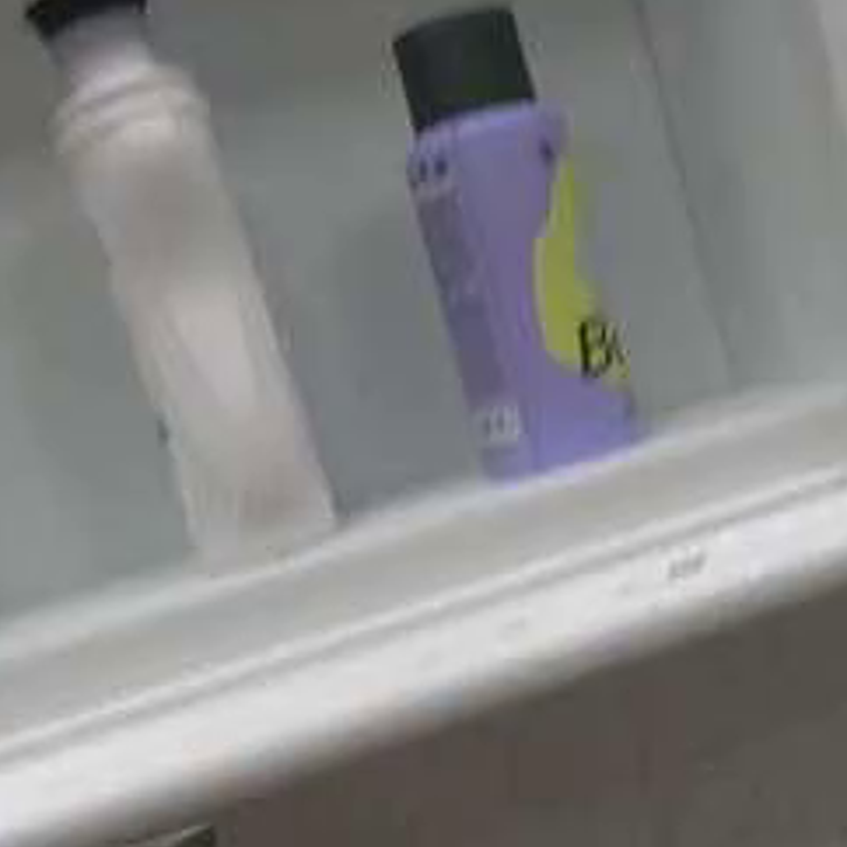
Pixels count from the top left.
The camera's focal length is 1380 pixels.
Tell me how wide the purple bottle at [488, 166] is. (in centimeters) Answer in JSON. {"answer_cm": 4.1}
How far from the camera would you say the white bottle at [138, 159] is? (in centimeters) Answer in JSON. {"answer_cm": 32.4}
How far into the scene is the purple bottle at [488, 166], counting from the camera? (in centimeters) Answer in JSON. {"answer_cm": 35.4}
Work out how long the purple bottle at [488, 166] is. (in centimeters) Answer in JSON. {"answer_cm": 12.1}
